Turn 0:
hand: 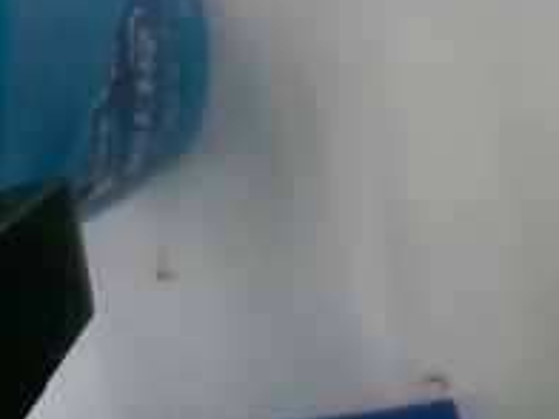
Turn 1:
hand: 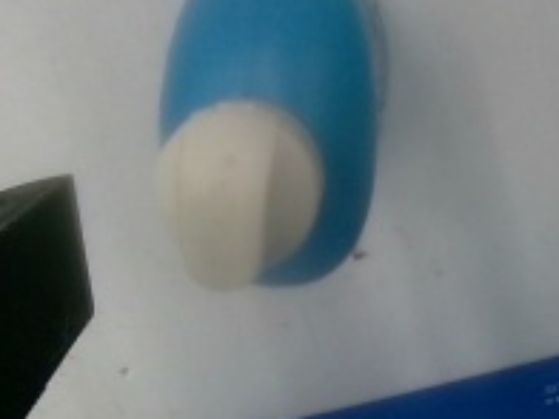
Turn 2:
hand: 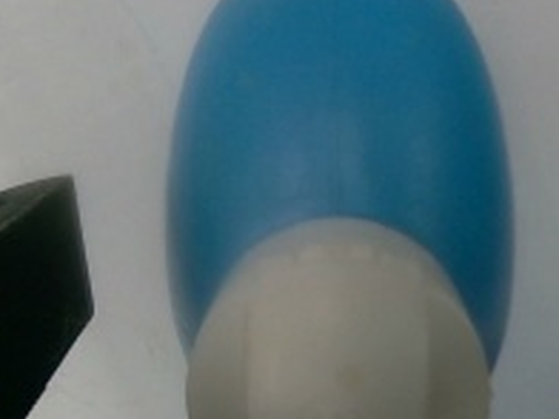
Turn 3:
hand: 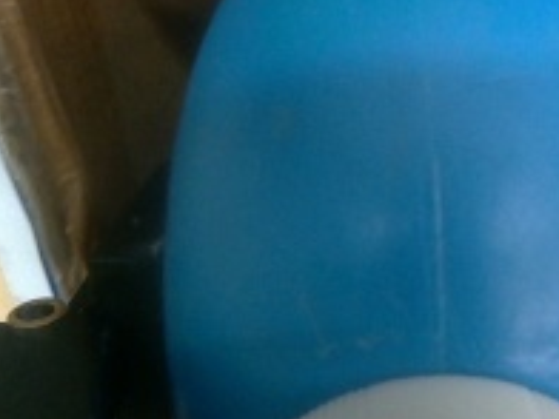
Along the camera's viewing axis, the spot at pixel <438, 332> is 2.4 inches out.
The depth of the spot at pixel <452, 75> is 2.5 inches.
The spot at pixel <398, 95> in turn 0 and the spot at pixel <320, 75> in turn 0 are 1.3 inches apart.
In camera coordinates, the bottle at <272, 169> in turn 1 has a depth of 4.5 inches.
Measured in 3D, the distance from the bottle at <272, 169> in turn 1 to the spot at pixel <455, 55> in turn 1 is 7.8 inches.
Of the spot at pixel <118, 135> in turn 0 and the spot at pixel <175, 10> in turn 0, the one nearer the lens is the spot at pixel <118, 135> in turn 0.
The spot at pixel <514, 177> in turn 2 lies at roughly 9.6 inches from the camera.
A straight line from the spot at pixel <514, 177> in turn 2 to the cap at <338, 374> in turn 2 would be 8.2 inches long.
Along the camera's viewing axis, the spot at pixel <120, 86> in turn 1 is 12.4 inches out.
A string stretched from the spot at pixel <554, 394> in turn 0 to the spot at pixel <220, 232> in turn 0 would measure 6.7 inches.
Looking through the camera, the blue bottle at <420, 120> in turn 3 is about 2.5 inches away.
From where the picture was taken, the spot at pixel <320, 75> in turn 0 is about 9.9 inches away.
